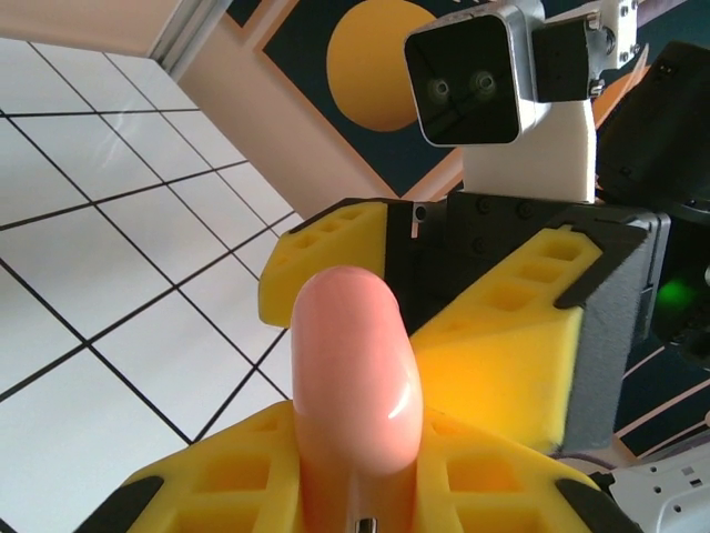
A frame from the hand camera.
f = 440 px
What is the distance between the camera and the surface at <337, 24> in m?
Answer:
About 0.622 m
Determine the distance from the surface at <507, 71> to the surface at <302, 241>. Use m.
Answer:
About 0.088 m
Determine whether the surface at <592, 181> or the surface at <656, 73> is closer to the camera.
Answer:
The surface at <592, 181>
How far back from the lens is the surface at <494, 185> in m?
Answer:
About 0.167 m
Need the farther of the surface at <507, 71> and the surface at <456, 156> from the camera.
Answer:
The surface at <456, 156>
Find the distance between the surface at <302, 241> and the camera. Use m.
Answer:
About 0.163 m
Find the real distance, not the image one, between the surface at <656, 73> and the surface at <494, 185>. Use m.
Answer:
About 0.087 m
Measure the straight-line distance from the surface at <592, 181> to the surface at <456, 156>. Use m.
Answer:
About 0.518 m
